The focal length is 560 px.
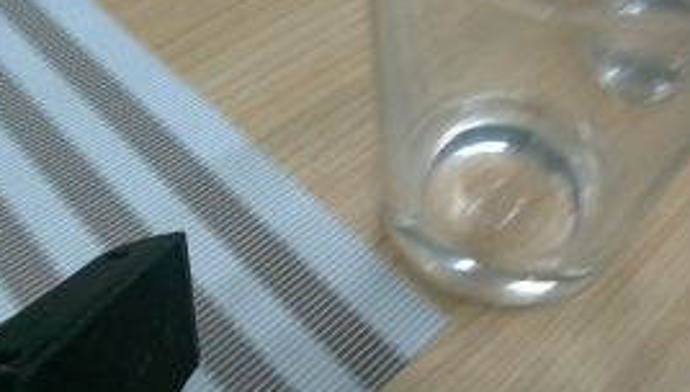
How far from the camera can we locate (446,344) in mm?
128

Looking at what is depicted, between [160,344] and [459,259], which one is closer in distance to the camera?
[160,344]

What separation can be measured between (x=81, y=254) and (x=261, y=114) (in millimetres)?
63

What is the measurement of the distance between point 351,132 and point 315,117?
0.041 feet

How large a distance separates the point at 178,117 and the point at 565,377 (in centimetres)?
13.1

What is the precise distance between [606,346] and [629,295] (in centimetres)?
1.6

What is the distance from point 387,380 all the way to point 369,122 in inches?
3.14

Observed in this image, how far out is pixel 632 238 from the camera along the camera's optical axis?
0.470 feet

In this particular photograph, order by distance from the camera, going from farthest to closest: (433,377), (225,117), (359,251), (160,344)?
(225,117) → (359,251) → (433,377) → (160,344)

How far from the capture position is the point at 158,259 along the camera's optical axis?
0.080 metres

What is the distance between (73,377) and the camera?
0.207 ft

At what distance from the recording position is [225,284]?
0.140 metres

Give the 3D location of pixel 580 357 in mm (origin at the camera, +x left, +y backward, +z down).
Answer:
(-56, -125, 38)

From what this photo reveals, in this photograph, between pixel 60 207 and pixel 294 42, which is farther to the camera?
pixel 294 42

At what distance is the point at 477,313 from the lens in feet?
0.435

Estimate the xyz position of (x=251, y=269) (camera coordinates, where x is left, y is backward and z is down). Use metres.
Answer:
(0.023, -0.143, 0.019)

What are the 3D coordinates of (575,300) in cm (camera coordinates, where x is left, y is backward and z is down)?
(-5.8, -13.4, 2.6)

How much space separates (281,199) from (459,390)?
0.227 ft

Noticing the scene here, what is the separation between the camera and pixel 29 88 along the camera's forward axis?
0.184 m

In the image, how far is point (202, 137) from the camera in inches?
6.68

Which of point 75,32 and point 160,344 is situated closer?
point 160,344

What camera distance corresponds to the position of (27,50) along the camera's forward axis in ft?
0.642

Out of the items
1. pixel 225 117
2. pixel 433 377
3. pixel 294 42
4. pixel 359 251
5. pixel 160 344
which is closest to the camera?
pixel 160 344
